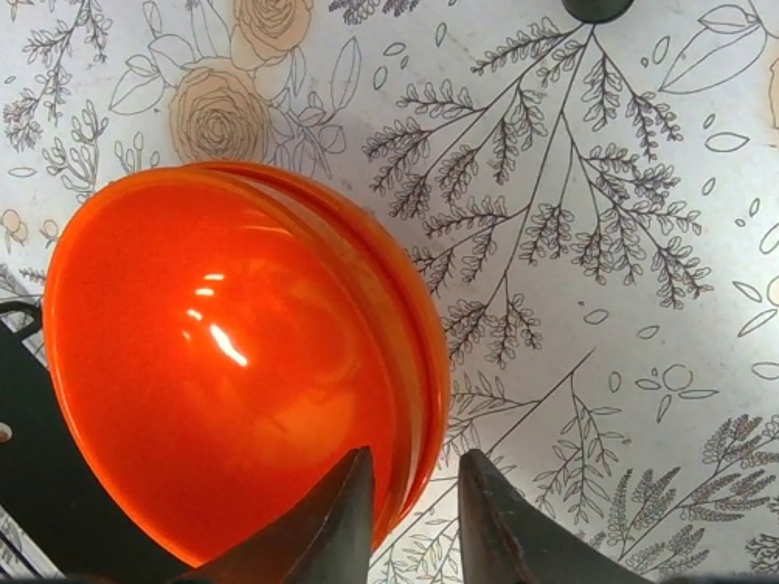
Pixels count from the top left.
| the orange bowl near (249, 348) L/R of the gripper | left |
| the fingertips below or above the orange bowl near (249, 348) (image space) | below |
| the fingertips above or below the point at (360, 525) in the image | above |
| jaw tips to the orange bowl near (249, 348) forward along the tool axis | 5.2 centimeters |
